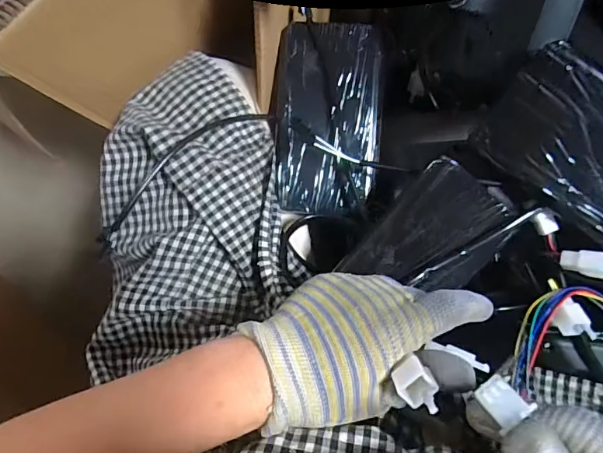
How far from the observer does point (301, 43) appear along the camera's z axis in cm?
38.9

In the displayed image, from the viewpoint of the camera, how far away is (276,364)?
240 mm

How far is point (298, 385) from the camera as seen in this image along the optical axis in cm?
24.1

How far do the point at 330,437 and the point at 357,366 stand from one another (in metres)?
0.04

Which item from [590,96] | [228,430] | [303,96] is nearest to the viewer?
[228,430]

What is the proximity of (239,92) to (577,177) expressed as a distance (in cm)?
26.9

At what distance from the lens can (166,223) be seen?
0.38 metres

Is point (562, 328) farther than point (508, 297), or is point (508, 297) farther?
point (508, 297)

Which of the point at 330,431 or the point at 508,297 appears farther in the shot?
the point at 508,297

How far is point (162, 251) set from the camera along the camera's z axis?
353mm

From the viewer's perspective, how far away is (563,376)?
365 mm

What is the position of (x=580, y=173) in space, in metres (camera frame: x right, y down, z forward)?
(0.191, -0.036, 0.315)

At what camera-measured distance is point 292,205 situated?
394 millimetres

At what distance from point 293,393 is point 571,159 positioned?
0.794 ft

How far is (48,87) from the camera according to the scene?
35.8 centimetres

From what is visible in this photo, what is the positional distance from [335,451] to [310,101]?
0.27m

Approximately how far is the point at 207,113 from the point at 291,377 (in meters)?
0.23

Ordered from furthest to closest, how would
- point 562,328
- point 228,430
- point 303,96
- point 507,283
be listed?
point 507,283, point 303,96, point 562,328, point 228,430

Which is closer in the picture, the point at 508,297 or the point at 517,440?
the point at 517,440

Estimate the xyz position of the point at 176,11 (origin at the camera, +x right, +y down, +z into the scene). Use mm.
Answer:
(-108, -185, 396)

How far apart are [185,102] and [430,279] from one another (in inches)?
9.75

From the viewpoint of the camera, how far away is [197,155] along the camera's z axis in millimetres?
362

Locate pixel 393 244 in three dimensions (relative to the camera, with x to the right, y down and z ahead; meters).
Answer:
(0.069, 0.014, 0.344)
